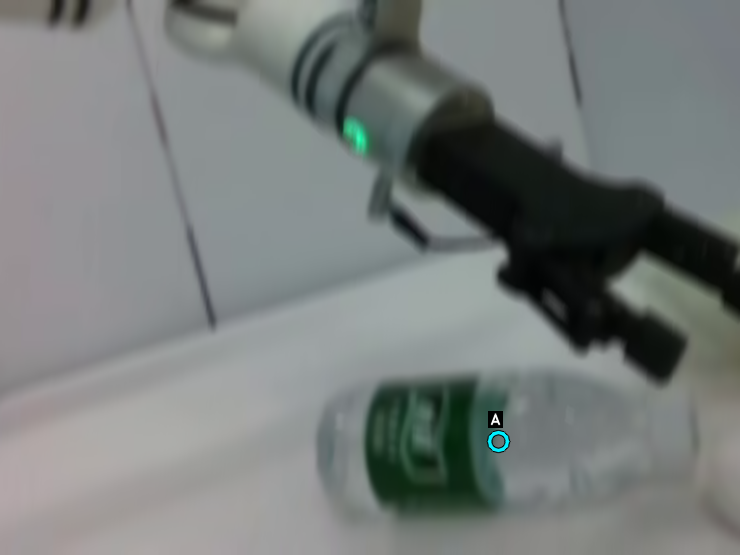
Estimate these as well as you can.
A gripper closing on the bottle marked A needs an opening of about 2.3 inches.
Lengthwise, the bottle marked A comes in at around 6.9 inches.
